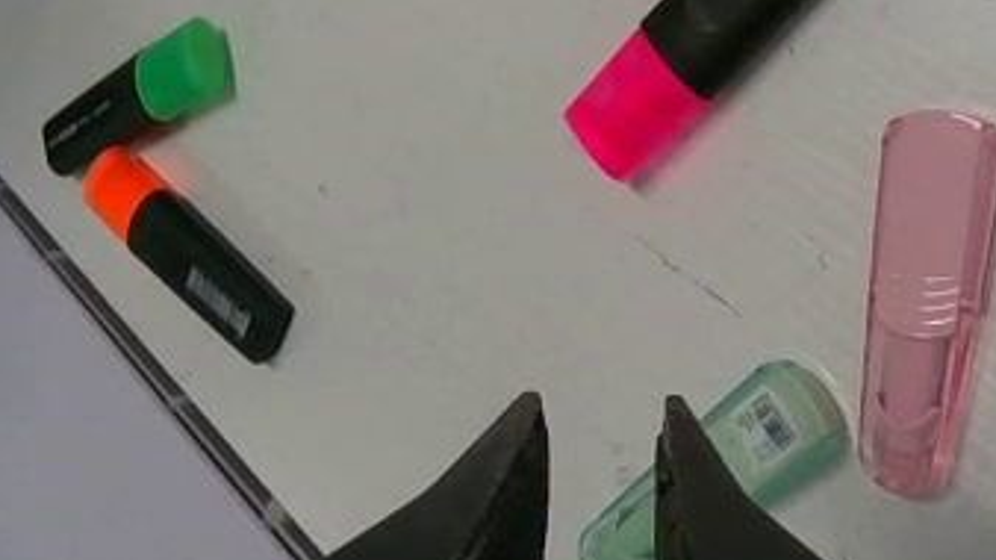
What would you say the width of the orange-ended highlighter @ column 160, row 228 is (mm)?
26 millimeters
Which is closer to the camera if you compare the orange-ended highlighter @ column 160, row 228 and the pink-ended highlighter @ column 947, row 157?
The pink-ended highlighter
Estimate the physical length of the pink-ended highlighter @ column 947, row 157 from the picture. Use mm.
85 millimeters
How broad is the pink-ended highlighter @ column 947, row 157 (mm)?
25 millimeters
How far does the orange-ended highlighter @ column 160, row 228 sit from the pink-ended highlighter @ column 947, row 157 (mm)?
276 millimeters
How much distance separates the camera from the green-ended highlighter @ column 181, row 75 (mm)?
389 millimeters
